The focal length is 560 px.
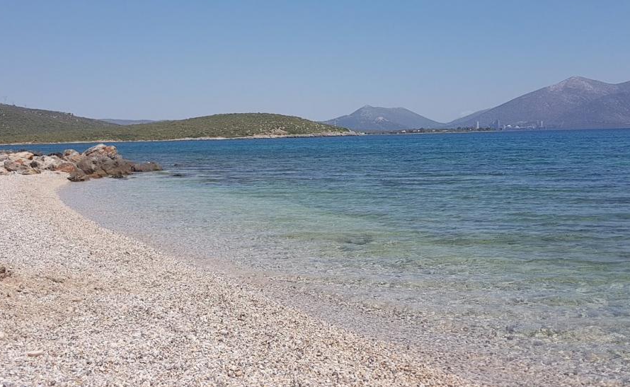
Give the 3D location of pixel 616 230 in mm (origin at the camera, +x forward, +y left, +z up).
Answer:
(16042, -8489, -1041)

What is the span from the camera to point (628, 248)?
1368cm

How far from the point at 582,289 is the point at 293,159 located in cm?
5380

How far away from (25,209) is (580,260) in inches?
758

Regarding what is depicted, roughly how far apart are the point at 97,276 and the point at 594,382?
875cm

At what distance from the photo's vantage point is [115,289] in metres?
10.2

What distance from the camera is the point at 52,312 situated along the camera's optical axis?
28.0ft

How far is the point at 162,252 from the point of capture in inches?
572

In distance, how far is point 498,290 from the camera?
10.6 meters

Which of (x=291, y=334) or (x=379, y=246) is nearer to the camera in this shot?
(x=291, y=334)

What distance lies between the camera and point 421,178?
35.6 metres

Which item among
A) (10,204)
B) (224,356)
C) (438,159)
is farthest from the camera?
(438,159)

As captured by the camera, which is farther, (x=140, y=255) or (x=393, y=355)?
(x=140, y=255)

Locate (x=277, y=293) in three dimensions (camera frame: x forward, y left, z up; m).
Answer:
(10.65, 0.72, -1.88)

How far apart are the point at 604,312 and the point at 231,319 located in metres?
5.96

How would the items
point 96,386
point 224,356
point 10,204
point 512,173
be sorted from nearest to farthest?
1. point 96,386
2. point 224,356
3. point 10,204
4. point 512,173

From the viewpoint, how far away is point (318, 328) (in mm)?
8561

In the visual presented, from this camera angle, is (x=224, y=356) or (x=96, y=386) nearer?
(x=96, y=386)

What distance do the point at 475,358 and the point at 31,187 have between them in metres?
30.5

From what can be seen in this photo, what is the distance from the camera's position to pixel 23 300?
8.96 metres

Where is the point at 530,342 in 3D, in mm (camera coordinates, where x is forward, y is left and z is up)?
(8170, -3063, -2104)

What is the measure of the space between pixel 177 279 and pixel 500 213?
1287cm

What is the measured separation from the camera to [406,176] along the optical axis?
37.6m
